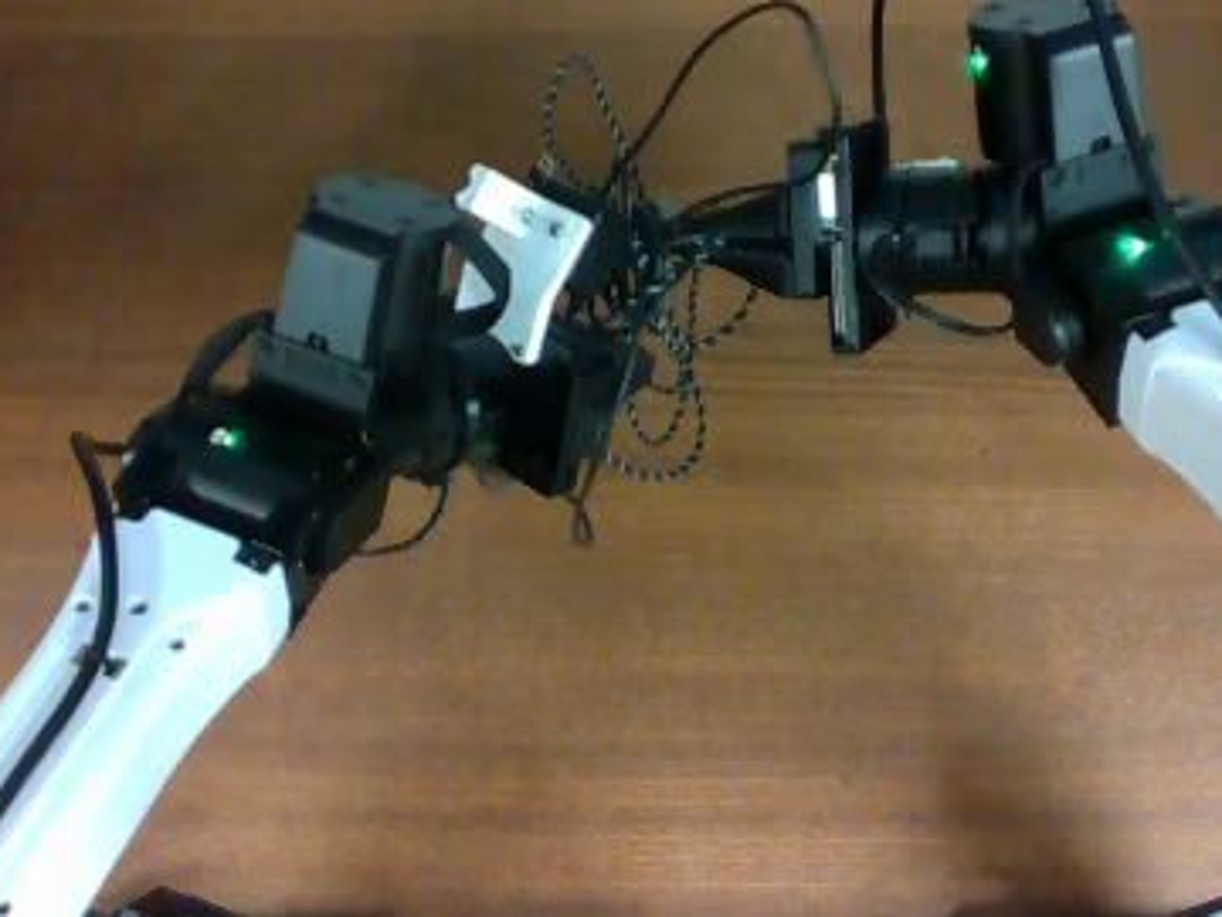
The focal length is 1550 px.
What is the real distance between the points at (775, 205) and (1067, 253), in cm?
14.4
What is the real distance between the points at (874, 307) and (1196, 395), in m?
0.191
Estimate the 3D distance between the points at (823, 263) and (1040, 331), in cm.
13.1
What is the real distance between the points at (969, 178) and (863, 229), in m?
0.050
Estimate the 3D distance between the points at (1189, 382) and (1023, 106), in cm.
13.9
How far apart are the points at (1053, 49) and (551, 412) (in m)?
0.252
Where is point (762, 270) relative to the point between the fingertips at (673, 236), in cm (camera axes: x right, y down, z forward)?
3.8, 1.8, -4.6
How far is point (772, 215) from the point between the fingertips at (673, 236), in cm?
7.0
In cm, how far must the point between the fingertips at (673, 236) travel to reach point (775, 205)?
7.4
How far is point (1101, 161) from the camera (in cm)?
60.8
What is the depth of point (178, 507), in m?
0.527
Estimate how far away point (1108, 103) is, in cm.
59.8
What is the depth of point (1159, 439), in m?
0.564
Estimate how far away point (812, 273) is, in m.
0.686
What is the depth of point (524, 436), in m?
0.676
